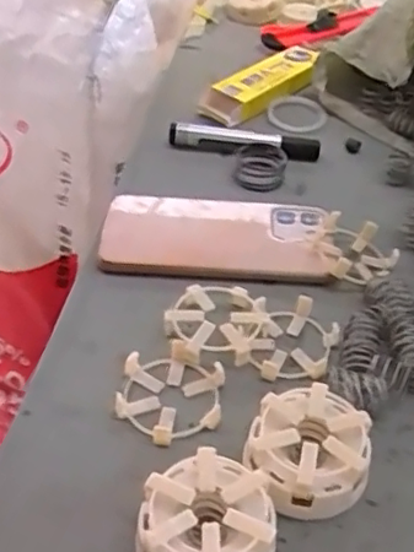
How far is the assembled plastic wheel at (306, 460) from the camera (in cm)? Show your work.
Opposite edges: (312, 383), (312, 520)
True size: about 7.4 cm
Size in the image = 520 - 383 = 137 px
Focal length: about 700 px
Depth = focal length * true size / size in the image = 700 * 7.4 / 137 = 37.8 cm
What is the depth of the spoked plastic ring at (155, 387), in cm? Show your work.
Opposite edges: (114, 398), (220, 398)
True size: about 6.1 cm
Size in the image = 220 - 114 = 106 px
Depth = focal length * true size / size in the image = 700 * 6.1 / 106 = 40.3 cm
